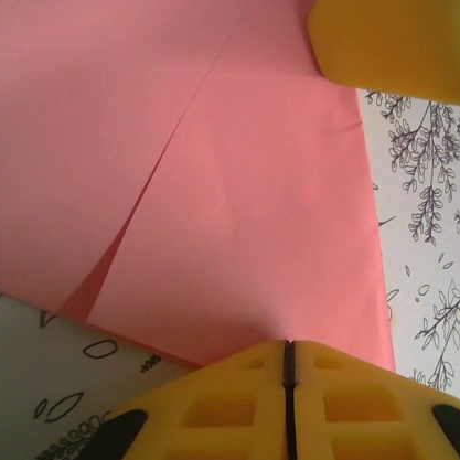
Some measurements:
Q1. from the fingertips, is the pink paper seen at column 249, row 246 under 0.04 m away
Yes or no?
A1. yes

